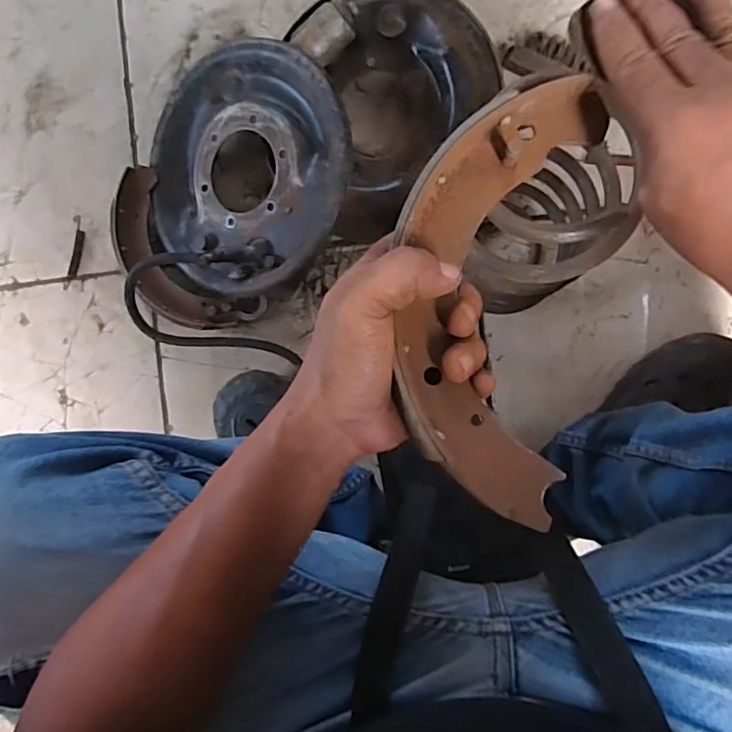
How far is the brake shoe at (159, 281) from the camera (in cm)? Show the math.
Opposite edges: (124, 171), (256, 320)
Real size parallel to the image plane ≈ 25.0 cm
Apparent size = sqrt((256 - 124)^2 + (320 - 171)^2) = 199 px
Focal length ≈ 570 px
Depth = focal length * real size / apparent size = 570 * 25.0 / 199 = 71.6 cm
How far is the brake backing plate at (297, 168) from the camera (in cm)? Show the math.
Opposite edges: (251, 38), (251, 298)
Real size parallel to the image plane ≈ 29.4 cm
Apparent size = 298 - 38 = 260 px
Depth = focal length * real size / apparent size = 570 * 29.4 / 260 = 64.5 cm
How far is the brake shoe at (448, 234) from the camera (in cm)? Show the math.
Opposite edges: (570, 75), (510, 520)
Real size parallel to the image plane ≈ 22.4 cm
Apparent size = sqrt((570 - 510)^2 + (520 - 75)^2) = 449 px
Depth = focal length * real size / apparent size = 570 * 22.4 / 449 = 28.4 cm
